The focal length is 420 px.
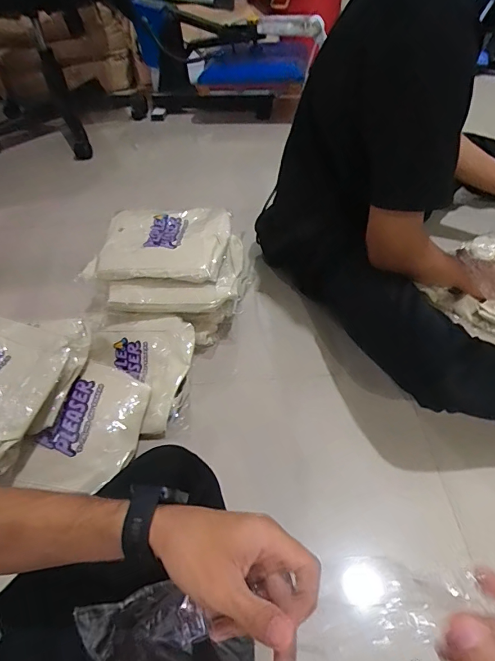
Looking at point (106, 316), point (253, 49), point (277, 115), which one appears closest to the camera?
point (106, 316)

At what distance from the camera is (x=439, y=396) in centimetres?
61.7

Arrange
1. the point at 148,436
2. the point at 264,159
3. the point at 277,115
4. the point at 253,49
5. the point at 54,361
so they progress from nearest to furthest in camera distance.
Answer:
the point at 54,361
the point at 148,436
the point at 264,159
the point at 253,49
the point at 277,115

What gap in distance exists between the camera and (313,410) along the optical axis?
0.755 metres

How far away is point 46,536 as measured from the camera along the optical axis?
345 mm

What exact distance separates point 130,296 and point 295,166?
0.425 m

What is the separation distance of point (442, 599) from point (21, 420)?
1.793ft

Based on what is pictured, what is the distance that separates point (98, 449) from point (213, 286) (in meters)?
0.349

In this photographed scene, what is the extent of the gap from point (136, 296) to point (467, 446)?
65.0cm

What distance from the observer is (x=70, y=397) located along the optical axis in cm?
69.5

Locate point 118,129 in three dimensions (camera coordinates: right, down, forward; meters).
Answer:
(-0.567, -0.883, 1.858)

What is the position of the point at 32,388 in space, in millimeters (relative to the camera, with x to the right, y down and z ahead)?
(-310, 83, 610)

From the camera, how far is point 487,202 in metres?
1.244

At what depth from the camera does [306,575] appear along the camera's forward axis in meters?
0.300

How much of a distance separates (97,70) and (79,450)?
1842 mm

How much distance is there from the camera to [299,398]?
77.5cm

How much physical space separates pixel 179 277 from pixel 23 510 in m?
0.517

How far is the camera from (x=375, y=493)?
2.203ft

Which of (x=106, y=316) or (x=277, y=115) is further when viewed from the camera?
(x=277, y=115)

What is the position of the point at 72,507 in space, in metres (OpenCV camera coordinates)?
(-0.145, 0.147, 0.350)

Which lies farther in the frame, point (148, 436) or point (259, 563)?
point (148, 436)

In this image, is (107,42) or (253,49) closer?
(253,49)

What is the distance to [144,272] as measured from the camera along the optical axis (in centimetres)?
80.5
